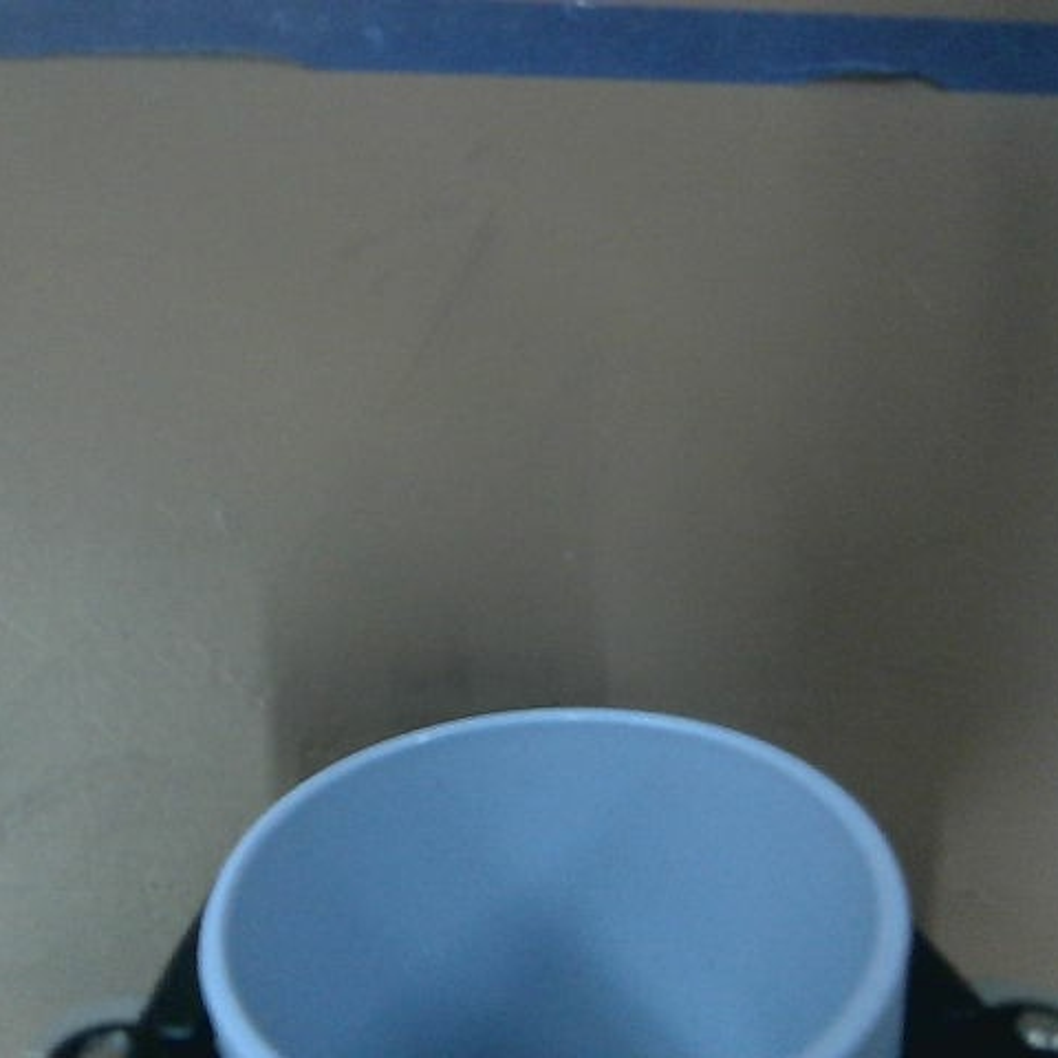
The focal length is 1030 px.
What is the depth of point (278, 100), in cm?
14.8
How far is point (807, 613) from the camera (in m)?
0.16
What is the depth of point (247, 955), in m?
0.12
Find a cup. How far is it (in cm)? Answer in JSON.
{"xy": [530, 882], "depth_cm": 15.0}
